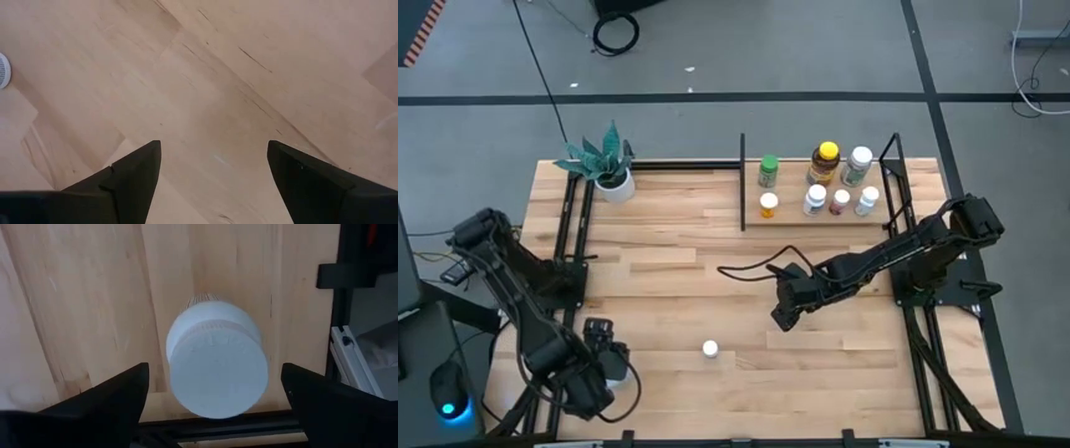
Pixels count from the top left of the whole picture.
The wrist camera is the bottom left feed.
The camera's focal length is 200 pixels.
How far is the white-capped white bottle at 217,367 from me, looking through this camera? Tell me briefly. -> Maybe 99 millimetres.
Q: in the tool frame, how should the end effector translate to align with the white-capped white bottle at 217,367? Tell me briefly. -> 2 millimetres left and 8 millimetres up.
